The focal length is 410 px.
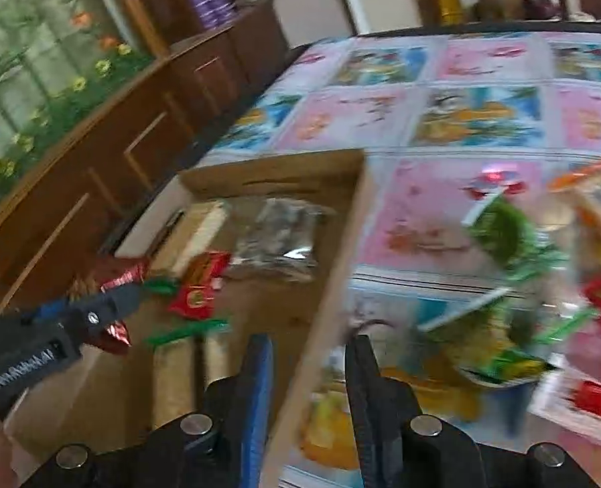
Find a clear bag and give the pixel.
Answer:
[277, 237]

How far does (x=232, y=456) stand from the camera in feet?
0.238

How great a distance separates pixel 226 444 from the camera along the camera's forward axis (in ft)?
0.248

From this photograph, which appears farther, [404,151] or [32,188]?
[32,188]

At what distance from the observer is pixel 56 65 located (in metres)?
1.018

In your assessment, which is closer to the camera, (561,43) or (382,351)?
(382,351)

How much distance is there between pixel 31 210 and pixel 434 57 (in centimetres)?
97.7

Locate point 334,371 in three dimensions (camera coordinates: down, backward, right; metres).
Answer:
(0.076, -0.236, 0.020)

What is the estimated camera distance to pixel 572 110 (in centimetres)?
32.5

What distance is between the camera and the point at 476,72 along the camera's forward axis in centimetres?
43.5

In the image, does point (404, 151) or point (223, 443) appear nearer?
point (223, 443)

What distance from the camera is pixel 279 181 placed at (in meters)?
0.372

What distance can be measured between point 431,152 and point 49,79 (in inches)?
45.87

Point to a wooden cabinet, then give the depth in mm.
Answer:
(96,172), 1085 mm

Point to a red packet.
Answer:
(112, 276)

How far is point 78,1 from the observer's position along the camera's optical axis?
3.417ft

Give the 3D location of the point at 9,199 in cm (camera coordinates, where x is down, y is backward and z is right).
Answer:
(-11.1, -85.0, -74.0)

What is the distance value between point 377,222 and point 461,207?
0.218 ft

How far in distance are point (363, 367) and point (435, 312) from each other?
0.500 feet

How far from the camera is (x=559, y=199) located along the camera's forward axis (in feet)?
0.853
